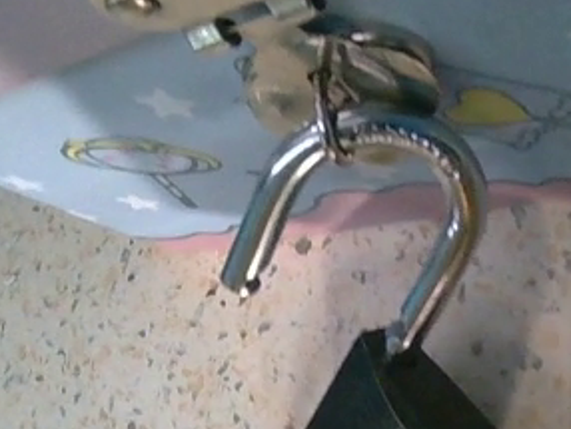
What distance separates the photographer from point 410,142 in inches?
3.38

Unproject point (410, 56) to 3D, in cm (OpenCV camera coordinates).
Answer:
(1.3, -1.6, 7.9)

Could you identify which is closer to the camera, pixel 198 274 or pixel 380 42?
pixel 380 42

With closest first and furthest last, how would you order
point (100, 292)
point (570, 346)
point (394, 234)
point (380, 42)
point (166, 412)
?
point (380, 42) < point (570, 346) < point (394, 234) < point (166, 412) < point (100, 292)

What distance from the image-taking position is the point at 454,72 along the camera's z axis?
8.4cm

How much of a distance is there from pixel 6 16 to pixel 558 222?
0.07 metres

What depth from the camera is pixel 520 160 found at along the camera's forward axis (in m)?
0.10

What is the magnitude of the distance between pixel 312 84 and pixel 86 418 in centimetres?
10.9

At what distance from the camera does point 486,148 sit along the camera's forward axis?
0.10 metres

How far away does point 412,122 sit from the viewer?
0.281ft

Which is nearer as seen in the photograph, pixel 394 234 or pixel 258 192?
pixel 258 192

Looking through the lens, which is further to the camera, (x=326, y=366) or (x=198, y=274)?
(x=198, y=274)

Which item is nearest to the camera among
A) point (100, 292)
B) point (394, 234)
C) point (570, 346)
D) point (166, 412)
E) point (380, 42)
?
point (380, 42)

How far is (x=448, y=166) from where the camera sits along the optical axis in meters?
0.09

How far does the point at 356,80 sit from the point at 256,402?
72 mm

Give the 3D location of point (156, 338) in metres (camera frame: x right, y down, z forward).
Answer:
(-0.026, 0.025, 0.161)

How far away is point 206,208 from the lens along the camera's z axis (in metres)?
0.14

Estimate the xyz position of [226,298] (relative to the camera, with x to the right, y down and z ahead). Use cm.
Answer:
(-1.1, 1.6, 15.1)

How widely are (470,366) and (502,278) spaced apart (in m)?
0.01

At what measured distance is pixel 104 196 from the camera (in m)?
0.14

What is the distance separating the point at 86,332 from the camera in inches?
6.98

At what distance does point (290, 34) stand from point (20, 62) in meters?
0.03

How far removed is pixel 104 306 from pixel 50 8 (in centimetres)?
10.6
